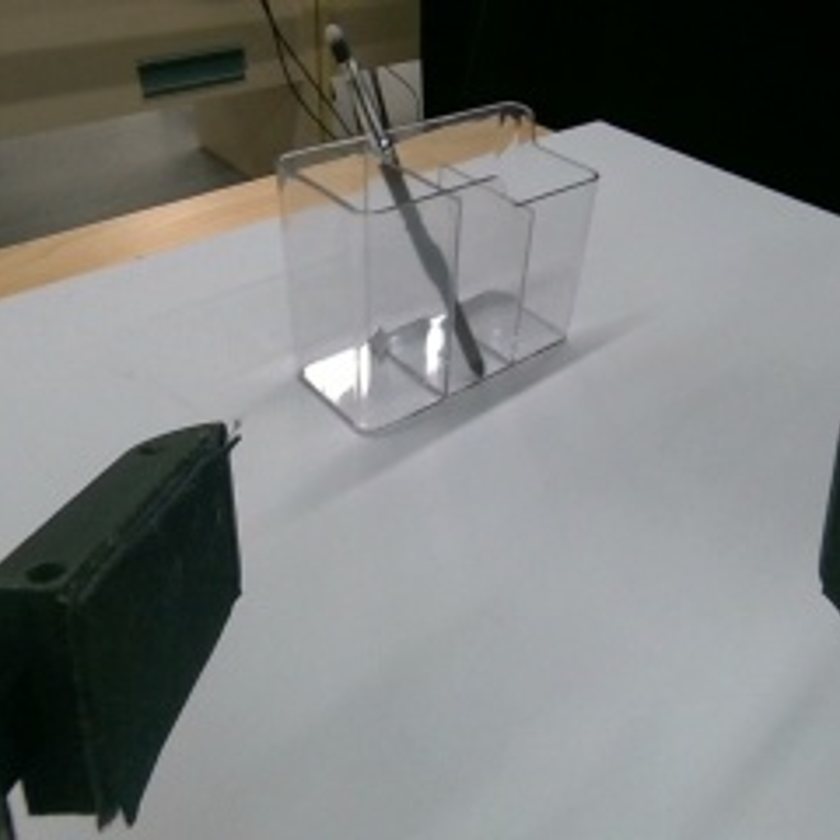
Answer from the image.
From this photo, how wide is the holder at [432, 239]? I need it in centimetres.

Approximately 13.4 centimetres.

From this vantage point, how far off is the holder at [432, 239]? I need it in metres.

Approximately 0.279 metres.

